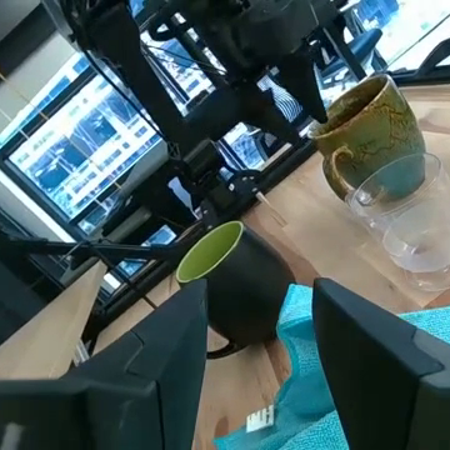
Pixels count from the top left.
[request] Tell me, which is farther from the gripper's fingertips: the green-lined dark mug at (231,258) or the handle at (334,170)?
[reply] handle
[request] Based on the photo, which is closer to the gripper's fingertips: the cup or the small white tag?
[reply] small white tag
